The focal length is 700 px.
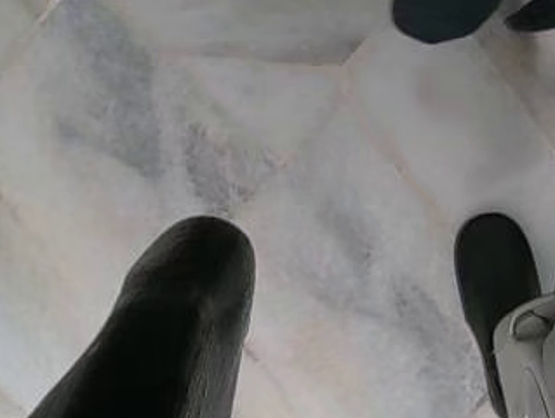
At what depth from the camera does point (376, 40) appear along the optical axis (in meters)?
0.629

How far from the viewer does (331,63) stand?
63.9cm

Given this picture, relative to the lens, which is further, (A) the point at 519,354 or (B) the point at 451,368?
(B) the point at 451,368

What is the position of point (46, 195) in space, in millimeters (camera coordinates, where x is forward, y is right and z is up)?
(703, -221, 12)

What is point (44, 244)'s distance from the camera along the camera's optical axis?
2.319ft

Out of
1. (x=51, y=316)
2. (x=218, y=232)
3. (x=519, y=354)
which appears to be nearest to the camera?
(x=218, y=232)

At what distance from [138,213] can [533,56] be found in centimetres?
39.2

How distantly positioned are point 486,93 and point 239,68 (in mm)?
226

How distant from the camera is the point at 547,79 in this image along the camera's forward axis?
1.977 feet

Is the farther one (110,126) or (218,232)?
(110,126)

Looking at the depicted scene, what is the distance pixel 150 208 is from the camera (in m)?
0.682

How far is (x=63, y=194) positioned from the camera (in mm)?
699

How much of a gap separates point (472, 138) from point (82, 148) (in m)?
0.367

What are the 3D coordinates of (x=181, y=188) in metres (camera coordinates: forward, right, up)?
(0.675, -0.088, 0.018)

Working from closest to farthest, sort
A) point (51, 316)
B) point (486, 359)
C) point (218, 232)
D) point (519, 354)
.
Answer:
point (218, 232), point (519, 354), point (486, 359), point (51, 316)

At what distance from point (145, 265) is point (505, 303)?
1.741ft

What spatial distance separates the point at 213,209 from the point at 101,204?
0.109m

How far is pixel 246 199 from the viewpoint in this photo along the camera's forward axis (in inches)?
26.09

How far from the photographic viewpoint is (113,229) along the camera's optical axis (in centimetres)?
69.1

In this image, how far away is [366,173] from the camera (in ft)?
2.094

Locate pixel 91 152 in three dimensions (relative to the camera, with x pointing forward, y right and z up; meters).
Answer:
(0.691, -0.175, 0.053)

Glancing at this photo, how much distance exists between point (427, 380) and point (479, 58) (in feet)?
0.974
